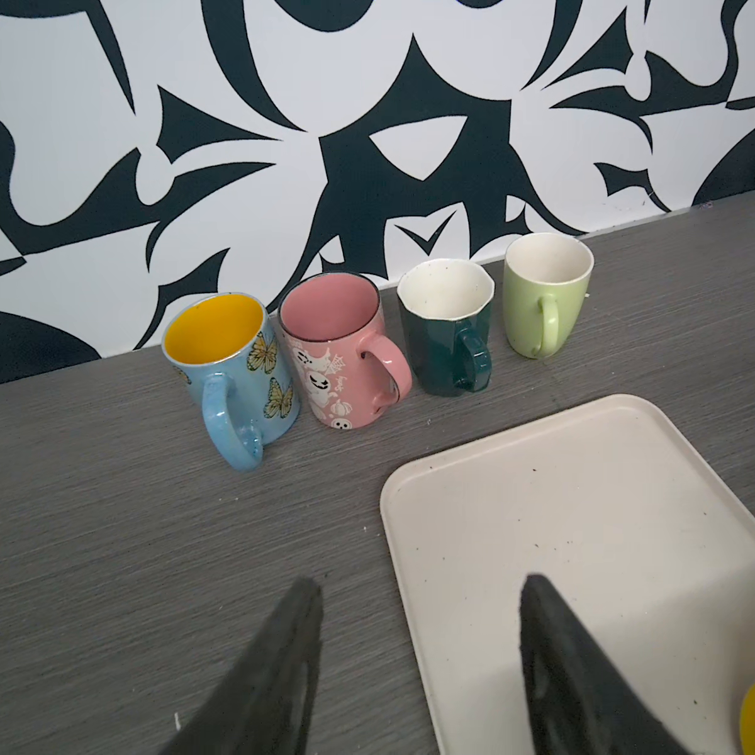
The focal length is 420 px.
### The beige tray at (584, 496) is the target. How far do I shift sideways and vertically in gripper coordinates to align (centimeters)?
Move 14.3 centimeters to the right and 16.5 centimeters down.

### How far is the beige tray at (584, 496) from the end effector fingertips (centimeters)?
30.0 centimeters in a straight line.

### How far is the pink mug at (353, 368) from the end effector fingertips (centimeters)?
26.6 centimeters in a straight line.

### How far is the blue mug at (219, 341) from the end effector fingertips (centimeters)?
35.2 centimeters in a straight line.

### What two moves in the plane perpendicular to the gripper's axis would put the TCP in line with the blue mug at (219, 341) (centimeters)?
To center the blue mug at (219, 341) on the tool axis, the gripper moves 17.8 centimeters to the left and 7.1 centimeters down.

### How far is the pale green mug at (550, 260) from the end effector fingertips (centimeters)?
39.8 centimeters in a straight line.

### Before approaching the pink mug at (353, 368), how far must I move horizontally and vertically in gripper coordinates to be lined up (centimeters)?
The alignment correction needed for the pink mug at (353, 368) in the end effector's frame is 4.9 centimeters to the left and 7.4 centimeters down.

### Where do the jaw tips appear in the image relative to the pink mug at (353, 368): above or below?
The jaw tips appear below the pink mug at (353, 368) in the image.

